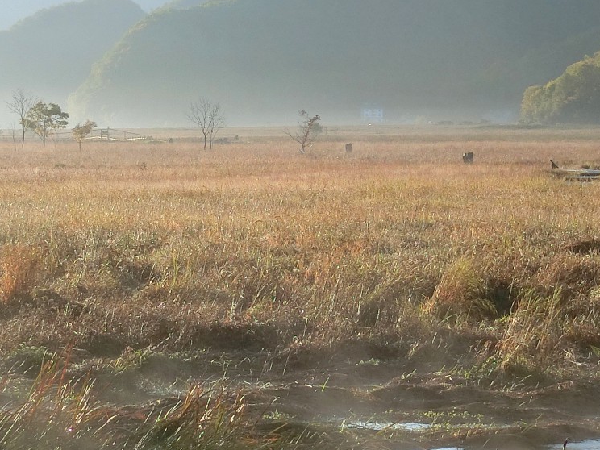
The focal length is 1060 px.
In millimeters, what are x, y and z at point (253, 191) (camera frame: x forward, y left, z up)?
(33649, 1453, 1077)

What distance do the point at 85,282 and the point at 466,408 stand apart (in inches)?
274

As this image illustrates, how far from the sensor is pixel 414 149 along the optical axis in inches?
2934

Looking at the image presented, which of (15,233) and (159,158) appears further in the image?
(159,158)

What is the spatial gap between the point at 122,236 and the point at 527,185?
18.1 meters

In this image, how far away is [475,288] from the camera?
611 inches

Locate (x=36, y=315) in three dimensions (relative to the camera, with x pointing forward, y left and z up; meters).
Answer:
(13.73, 3.33, -1.14)

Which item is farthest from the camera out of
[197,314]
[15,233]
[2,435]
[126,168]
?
[126,168]

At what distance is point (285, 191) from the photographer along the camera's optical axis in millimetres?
33303

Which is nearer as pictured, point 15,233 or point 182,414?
point 182,414

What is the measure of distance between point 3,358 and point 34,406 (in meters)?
3.28

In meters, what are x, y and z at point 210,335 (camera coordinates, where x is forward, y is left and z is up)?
(13.34, 1.10, -1.35)

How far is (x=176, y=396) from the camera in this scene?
11.0m

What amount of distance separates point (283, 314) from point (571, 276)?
5.14 meters

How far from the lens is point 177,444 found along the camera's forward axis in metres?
9.03

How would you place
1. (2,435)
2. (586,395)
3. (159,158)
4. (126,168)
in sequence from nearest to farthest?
(2,435) → (586,395) → (126,168) → (159,158)

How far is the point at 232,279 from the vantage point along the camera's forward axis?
16.2m

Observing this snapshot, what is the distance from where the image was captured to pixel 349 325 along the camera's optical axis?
13645 mm

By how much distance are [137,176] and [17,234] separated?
23.6m

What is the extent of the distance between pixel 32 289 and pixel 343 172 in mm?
30875

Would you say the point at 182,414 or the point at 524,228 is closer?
the point at 182,414

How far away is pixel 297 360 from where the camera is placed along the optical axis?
1278cm

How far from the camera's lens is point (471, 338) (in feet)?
44.6
